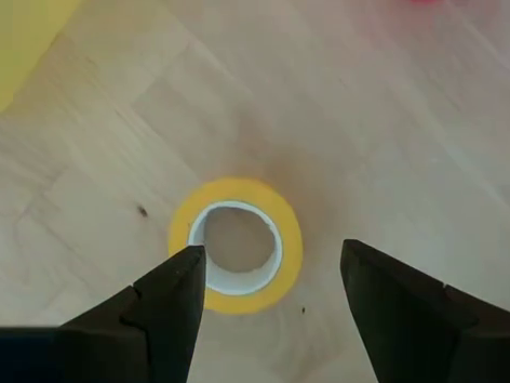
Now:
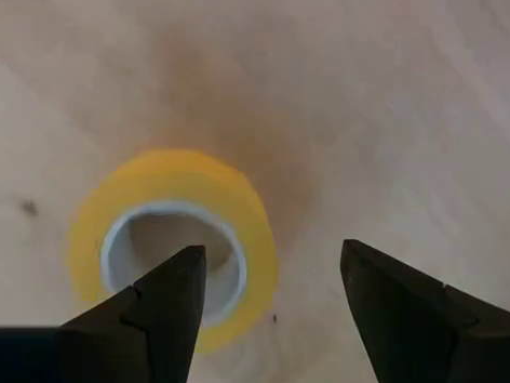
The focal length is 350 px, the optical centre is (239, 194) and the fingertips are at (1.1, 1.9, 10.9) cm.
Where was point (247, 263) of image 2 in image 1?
[283, 249]
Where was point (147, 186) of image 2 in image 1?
[221, 192]
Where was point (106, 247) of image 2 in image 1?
[193, 230]
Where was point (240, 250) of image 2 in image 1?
[279, 240]
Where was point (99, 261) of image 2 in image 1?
[189, 239]
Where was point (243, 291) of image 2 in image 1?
[277, 273]
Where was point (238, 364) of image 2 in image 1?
[273, 349]
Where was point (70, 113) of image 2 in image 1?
[179, 153]
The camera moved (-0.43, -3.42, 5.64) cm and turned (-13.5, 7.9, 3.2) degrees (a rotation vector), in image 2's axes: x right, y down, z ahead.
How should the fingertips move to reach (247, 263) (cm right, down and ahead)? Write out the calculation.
In image 1: (283, 249)
Lens distortion: small
Corrected for the turn = (283, 249) rotated by (13.5, -7.9, -3.2) degrees = (235, 165)
Parallax in y = 165 - 263 = -98 px
Pixels from centre = 165 - 194 = -29 px
Depth = (focal length · move down - pixels from centre · move ahead) / parallax = (350 · (-3.42) - (-29) · 5.64) / (-98) = (-1197 - (-163.56)) / (-98) = -1033.44 / (-98) = 10.5 cm
Right of the camera = (x - centre x) · depth / focal length = (247 - 239) · 10.5 / 350 = 0.2 cm
Down from the camera = (y - centre y) · depth / focal length = (263 - 194) · 10.5 / 350 = 2.1 cm
From the fingertips = (right, down, depth) - fingertips = (0.2, 2.1, 10.5) - (1.1, 1.9, 10.9) = (-0.9, 0.2, -0.4) cm
If I closed now, would that point be between the fingertips? yes
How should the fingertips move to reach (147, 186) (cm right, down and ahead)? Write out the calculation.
In image 1: (221, 192)
Lens distortion: small
Corrected for the turn = (221, 192) rotated by (13.5, -7.9, -3.2) degrees = (168, 109)
Parallax in y = 109 - 186 = -77 px
Pixels from centre = 109 - 194 = -85 px
Depth = (focal length · move down - pixels from centre · move ahead) / parallax = (350 · (-3.42) - (-85) · 5.64) / (-77) = (-1197 - (-479.4)) / (-77) = -717.6 / (-77) = 9.3 cm
Right of the camera = (x - centre x) · depth / focal length = (147 - 239) · 9.3 / 350 = -2.4 cm
Down from the camera = (y - centre y) · depth / focal length = (186 - 194) · 9.3 / 350 = -0.2 cm
From the fingertips = (right, down, depth) - fingertips = (-2.4, -0.2, 9.3) - (1.1, 1.9, 10.9) = (-3.5, -2.1, -1.6) cm
If I closed now, would that point be between the fingertips? no
